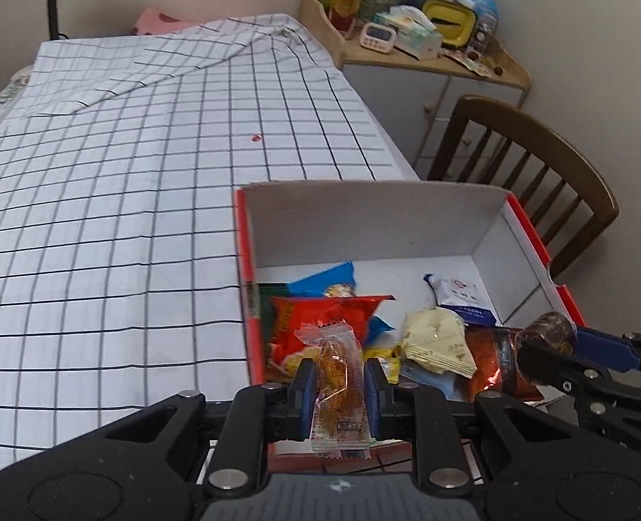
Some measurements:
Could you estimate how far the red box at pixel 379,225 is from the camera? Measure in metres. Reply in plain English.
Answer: The red box at pixel 379,225 is at a depth of 0.367 m.
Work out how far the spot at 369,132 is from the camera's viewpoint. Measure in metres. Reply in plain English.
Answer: The estimated depth of the spot at 369,132 from the camera is 0.578 m.
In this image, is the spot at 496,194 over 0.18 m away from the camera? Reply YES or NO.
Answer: YES
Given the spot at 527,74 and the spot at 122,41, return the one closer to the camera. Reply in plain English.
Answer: Between the spot at 527,74 and the spot at 122,41, the one closer to the camera is the spot at 122,41.
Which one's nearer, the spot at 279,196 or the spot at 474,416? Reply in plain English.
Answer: Between the spot at 279,196 and the spot at 474,416, the lens is nearest to the spot at 474,416.
